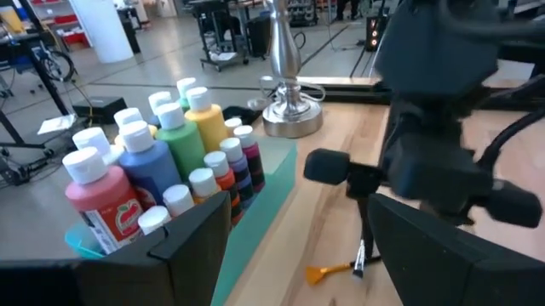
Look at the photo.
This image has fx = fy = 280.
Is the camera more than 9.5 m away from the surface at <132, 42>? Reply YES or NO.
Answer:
NO
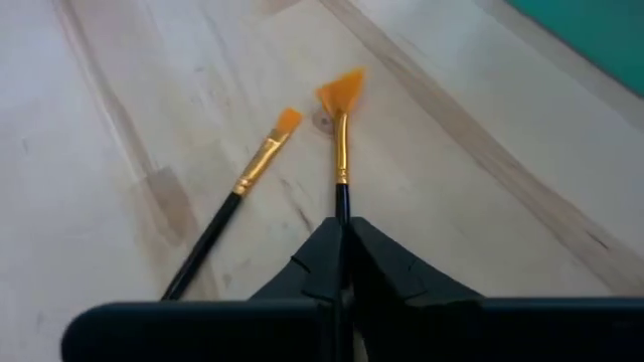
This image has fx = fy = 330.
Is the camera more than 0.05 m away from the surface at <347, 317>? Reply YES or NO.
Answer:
YES
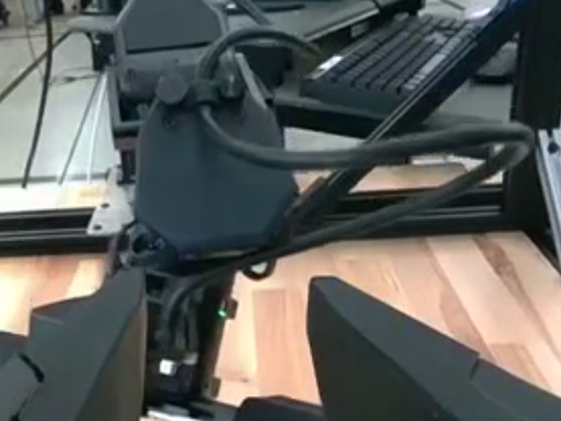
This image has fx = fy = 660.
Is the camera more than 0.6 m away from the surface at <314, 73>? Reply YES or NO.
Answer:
YES
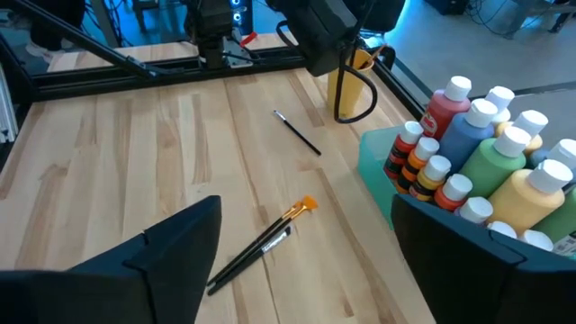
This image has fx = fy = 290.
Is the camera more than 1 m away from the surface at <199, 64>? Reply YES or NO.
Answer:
NO
